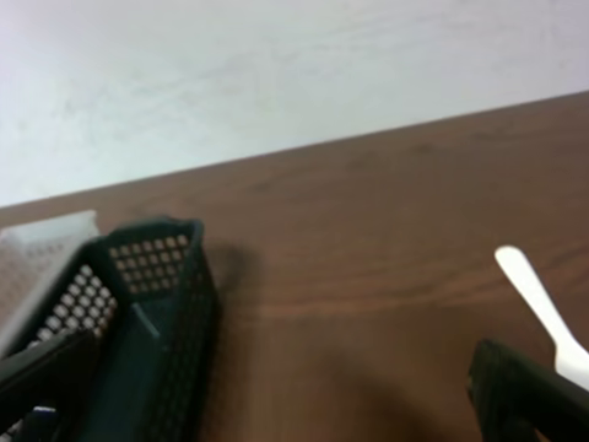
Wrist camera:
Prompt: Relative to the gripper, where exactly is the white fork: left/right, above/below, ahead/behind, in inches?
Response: Right 7.4 inches, then down 4.7 inches, then forward 4.7 inches.

